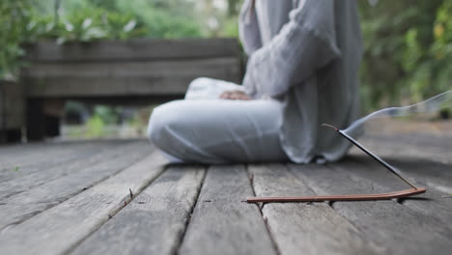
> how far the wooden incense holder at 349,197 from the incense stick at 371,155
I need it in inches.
2.7 inches or so.
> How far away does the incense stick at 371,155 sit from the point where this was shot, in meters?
Around 0.557 meters.
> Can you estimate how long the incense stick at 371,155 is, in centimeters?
around 14.9 centimeters
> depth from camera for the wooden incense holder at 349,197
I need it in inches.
I'd say 22.9 inches.
